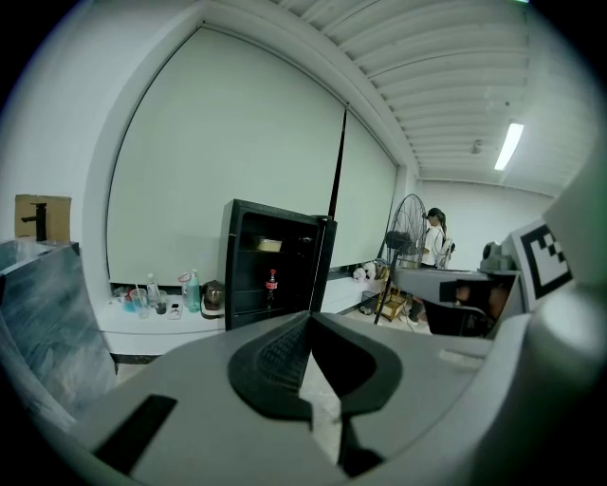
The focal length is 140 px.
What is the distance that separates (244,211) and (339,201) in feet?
4.131

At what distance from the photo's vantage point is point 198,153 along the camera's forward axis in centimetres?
67.5

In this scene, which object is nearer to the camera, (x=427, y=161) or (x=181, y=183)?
(x=181, y=183)

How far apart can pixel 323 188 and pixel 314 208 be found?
0.233 metres

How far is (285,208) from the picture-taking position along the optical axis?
111.7 cm

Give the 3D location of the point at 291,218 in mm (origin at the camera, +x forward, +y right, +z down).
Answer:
(523, -53, -88)

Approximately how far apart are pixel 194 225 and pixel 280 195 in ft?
2.095

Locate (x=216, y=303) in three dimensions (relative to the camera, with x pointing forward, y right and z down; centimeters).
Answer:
(77.0, -55.7, 37.9)

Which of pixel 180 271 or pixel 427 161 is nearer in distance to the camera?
pixel 180 271

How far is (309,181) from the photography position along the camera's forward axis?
1219 millimetres

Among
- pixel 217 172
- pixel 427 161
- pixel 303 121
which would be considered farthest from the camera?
pixel 427 161

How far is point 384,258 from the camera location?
258.4 cm

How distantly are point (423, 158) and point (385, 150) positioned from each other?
48.72 inches

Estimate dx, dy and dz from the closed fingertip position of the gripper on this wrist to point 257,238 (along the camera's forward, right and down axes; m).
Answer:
(0.458, -0.207, -0.069)

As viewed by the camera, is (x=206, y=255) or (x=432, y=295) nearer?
(x=432, y=295)

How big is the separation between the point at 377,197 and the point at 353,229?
2.597ft

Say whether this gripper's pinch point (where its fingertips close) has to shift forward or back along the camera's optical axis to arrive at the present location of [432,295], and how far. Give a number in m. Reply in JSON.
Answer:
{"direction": "back", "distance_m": 0.020}

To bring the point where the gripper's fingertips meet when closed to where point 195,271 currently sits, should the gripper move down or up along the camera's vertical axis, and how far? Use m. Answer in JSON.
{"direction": "down", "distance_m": 0.121}

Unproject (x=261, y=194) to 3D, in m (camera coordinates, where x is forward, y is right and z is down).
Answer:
(0.978, -0.323, -0.351)

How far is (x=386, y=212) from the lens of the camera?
2.379 meters

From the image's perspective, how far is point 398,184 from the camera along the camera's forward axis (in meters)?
2.450

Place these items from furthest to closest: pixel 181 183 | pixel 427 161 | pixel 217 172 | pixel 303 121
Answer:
1. pixel 427 161
2. pixel 303 121
3. pixel 217 172
4. pixel 181 183

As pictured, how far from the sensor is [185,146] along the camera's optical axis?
2.019 feet

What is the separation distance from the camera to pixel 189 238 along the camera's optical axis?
2.421ft

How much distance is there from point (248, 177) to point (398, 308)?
2.262 meters

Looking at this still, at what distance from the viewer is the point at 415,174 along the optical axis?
2725 mm

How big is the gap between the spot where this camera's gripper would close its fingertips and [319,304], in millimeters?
586
